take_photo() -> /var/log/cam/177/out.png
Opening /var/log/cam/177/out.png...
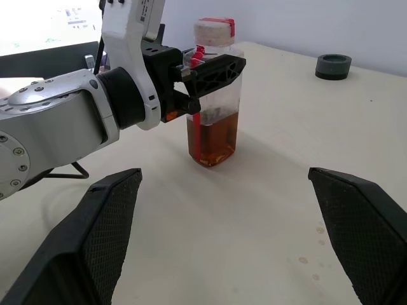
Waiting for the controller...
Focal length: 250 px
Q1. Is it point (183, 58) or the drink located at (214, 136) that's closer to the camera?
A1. Point (183, 58)

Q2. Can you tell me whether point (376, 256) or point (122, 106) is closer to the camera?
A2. Point (376, 256)

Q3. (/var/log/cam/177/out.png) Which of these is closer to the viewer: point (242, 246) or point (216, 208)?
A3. Point (242, 246)

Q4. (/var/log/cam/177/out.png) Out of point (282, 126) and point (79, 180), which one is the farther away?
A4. Point (282, 126)

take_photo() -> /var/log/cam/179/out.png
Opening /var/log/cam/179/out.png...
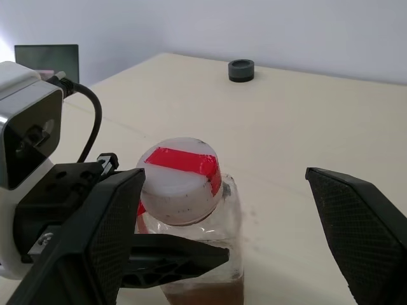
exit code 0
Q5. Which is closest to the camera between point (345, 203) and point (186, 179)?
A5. Point (345, 203)

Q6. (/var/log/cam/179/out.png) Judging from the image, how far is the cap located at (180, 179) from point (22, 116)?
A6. 69 millimetres

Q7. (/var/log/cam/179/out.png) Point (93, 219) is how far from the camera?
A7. 63 millimetres

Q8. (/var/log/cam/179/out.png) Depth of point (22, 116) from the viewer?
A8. 101 millimetres

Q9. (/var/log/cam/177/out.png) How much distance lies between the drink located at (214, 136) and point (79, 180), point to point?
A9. 177 millimetres

